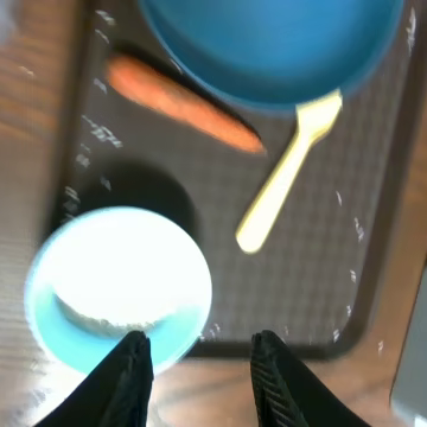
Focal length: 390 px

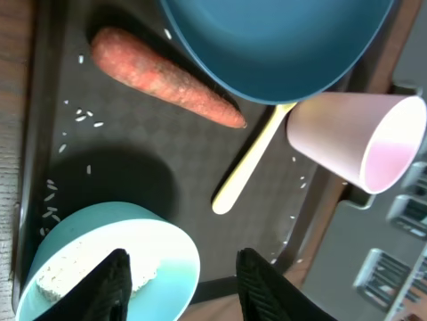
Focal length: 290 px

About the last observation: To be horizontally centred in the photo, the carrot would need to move right.
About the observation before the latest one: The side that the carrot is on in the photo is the left.
